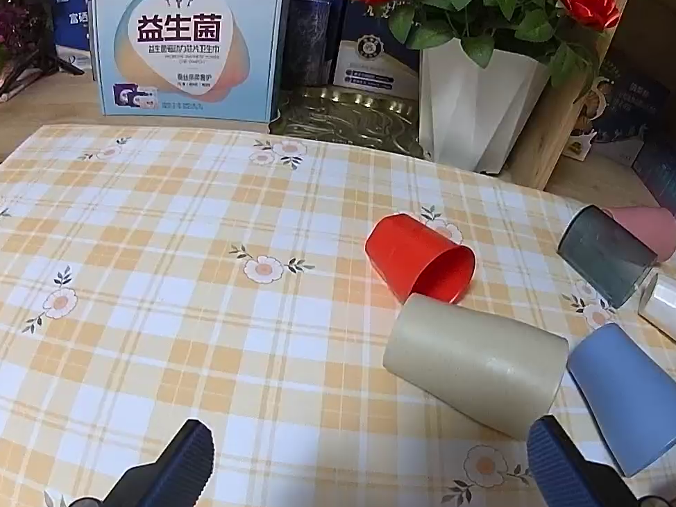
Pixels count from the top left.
[request] Pushing the beige cup seen at <495, 369> in a straight line until it touches the white cup seen at <673, 306>: which way does the beige cup seen at <495, 369> travel in the camera's view, right or left?
[reply] Right
[request] Turn the image upside down: which of the red cup seen at <411, 256> or the beige cup seen at <495, 369> would now appear higher?
[reply] The beige cup
[request] If I tell someone to run a cable straight from the camera to one object, which needs less cable, the white cup seen at <673, 306> or the beige cup seen at <495, 369>?
[reply] The beige cup
[request] If I poke the light blue box seen at <187, 33> on its left side, will it slide toward the centre of the photo?
[reply] Yes
[request] If the red cup seen at <411, 256> got shoved toward the white cup seen at <673, 306>, would it move to the right from the camera's view?
[reply] Yes
